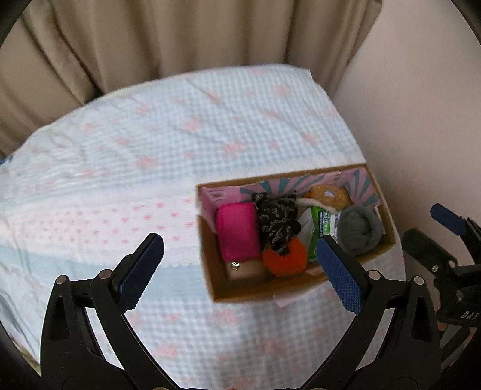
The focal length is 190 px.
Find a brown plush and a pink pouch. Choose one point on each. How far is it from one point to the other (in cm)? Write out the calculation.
Brown plush: at (328, 195), depth: about 30.1 cm
Pink pouch: at (237, 231), depth: about 28.4 cm
Difference in the image plane: about 16.7 cm
Depth difference = 30.1 - 28.4 = 1.7 cm
Straight-line distance = sqrt(difference in the image plane^2 + depth difference^2) = sqrt(16.7^2 + 1.7^2) = 16.8 cm
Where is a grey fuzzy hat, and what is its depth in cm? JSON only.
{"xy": [359, 229], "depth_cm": 25.0}
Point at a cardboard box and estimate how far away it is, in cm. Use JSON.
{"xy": [237, 292], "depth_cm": 23.9}
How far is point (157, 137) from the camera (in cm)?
41.5
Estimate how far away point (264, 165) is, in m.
0.39
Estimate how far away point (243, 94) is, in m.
0.46
